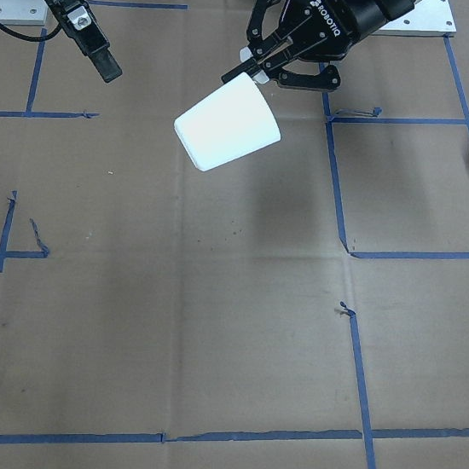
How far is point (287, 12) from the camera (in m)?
0.568
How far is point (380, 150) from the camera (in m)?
0.960
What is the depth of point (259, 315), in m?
0.819
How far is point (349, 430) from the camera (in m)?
0.747
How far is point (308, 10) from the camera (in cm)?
56.0
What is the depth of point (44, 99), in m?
0.980
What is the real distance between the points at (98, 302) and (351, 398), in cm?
35.9
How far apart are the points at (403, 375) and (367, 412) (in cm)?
6.9
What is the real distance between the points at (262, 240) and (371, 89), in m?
0.345
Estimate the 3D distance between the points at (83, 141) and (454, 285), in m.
0.597
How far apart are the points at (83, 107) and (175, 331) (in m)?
0.398
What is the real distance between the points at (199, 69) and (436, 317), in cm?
54.3
